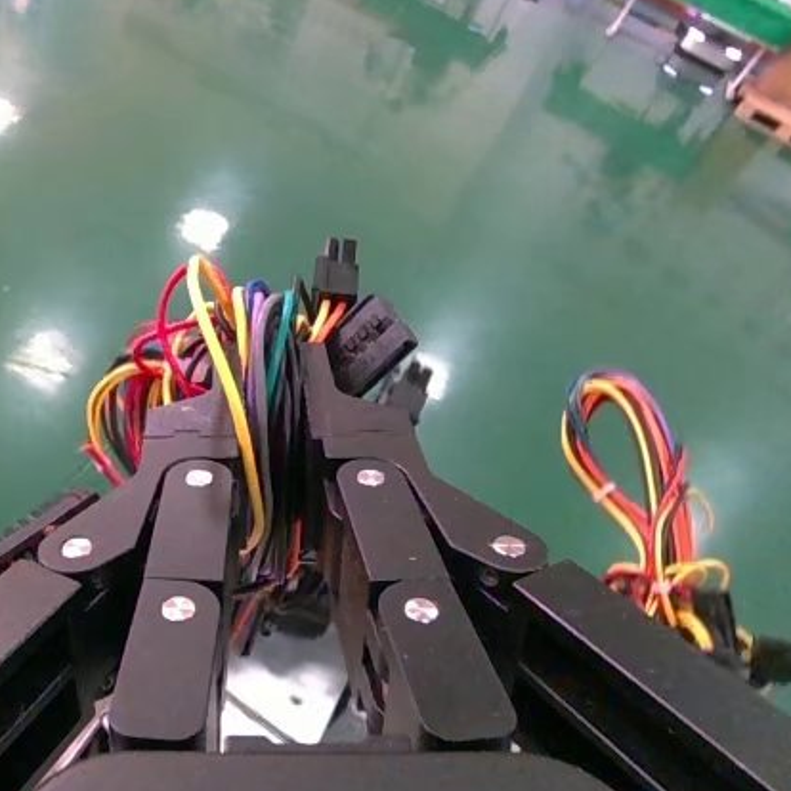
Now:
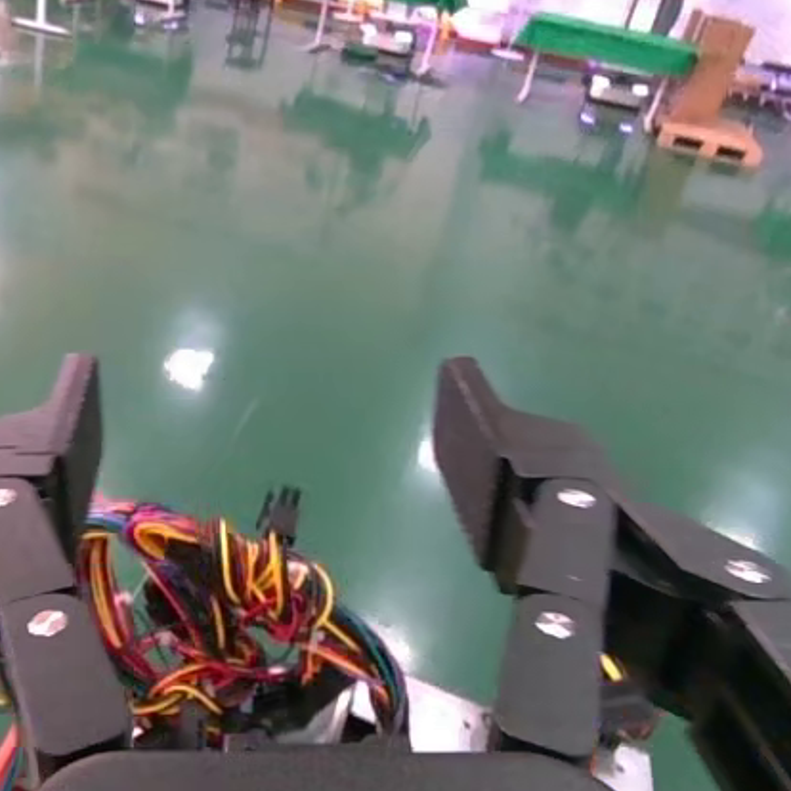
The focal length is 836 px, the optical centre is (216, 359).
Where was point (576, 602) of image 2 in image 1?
on the gripper
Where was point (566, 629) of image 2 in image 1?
on the gripper
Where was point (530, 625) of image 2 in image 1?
on the gripper
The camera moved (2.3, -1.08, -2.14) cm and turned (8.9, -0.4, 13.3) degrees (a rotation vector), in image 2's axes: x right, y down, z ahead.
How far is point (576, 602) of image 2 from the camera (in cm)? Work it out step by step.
Match in image 1: it moves with the camera, so can't triangulate
Depth by eye ≈ 9.0 cm
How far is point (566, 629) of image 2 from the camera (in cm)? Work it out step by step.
Match in image 1: it moves with the camera, so can't triangulate
Depth by eye ≈ 8.7 cm
